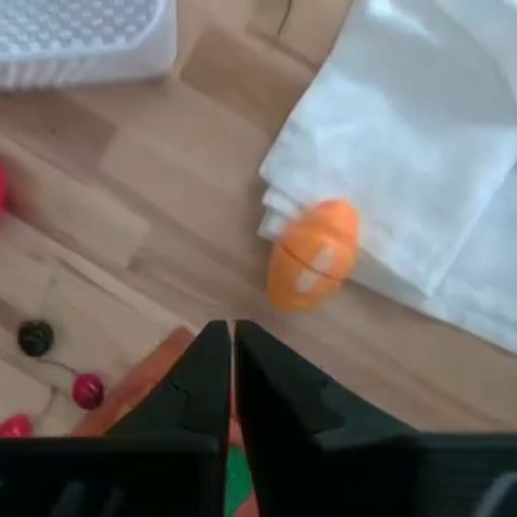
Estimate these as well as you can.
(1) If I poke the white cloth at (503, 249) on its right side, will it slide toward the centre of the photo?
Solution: Yes
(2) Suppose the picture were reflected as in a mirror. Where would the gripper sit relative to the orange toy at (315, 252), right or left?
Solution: Right
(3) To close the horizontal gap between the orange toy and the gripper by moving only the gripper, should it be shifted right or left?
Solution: Right
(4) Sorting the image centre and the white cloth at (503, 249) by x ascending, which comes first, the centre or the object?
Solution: The centre
